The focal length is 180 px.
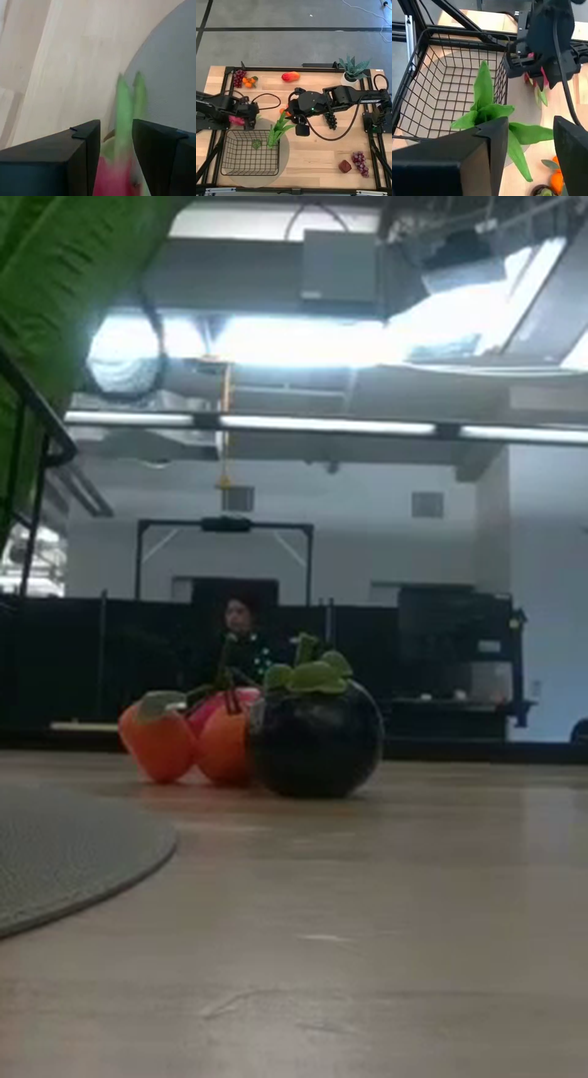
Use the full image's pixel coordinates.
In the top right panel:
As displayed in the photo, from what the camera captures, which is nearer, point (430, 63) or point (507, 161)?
point (507, 161)

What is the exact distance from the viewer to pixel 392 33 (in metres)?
0.605

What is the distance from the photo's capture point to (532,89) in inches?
20.20

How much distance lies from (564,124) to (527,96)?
41.9cm

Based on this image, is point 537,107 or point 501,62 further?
point 501,62

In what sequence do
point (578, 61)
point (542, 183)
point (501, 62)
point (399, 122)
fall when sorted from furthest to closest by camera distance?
point (501, 62) > point (399, 122) > point (542, 183) > point (578, 61)

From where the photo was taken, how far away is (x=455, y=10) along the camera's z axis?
1.575 ft

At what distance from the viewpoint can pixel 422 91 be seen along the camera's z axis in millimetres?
519

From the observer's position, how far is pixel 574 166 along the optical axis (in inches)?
2.81

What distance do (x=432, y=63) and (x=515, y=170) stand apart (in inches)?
15.61

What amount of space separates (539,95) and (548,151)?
0.464ft

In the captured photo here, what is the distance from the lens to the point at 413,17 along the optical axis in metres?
0.515

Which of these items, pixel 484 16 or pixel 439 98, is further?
pixel 484 16

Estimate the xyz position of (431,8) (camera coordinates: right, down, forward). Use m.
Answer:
(-0.542, -0.839, 1.696)

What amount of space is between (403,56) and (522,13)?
141.4 cm

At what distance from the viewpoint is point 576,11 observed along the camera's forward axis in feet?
5.992

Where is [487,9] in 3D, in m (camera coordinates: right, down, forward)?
(-0.021, -0.909, 1.811)

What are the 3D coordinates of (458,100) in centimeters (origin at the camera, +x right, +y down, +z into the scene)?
(-8.5, 0.8, 49.9)

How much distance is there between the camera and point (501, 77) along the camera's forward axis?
51.4 centimetres

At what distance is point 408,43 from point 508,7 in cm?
156.6

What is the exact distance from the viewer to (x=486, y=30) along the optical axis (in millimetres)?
589

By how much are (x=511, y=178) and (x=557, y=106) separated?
0.750 feet

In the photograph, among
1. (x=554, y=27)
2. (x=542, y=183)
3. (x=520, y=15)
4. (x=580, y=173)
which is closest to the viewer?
(x=580, y=173)
